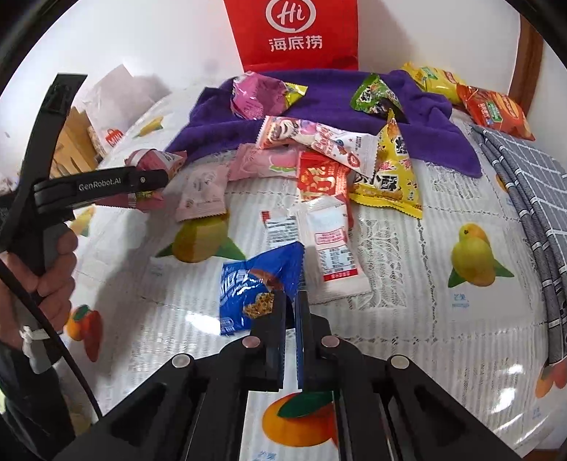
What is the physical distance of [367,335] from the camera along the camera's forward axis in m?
0.126

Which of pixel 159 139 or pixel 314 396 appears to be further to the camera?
pixel 159 139

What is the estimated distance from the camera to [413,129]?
0.191 meters

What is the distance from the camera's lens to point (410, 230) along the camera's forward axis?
0.166 metres

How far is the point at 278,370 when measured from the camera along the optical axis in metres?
0.066

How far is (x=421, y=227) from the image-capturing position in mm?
166

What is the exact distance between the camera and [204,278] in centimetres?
16.6

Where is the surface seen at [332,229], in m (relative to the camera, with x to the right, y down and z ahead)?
(0.035, -0.001, 0.157)

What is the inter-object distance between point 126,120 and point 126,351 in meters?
0.585

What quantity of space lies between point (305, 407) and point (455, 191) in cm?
24.0

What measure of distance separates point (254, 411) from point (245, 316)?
0.213 feet

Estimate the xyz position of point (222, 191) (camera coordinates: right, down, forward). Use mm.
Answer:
(-58, -37, 205)

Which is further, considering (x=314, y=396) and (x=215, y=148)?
(x=215, y=148)

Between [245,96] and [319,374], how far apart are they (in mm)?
298

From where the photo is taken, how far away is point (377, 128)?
20.2cm

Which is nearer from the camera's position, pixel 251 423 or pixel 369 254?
pixel 251 423

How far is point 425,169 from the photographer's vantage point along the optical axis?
0.202 metres

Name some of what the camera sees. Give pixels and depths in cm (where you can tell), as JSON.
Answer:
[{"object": "pink bag", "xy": [151, 161], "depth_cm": 18.7}, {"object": "purple towel", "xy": [413, 112], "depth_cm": 26.5}, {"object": "blue biscuit packet", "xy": [249, 283], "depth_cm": 13.1}, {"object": "red paper bag", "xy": [293, 28]}, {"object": "grey checked cloth", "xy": [533, 182]}]
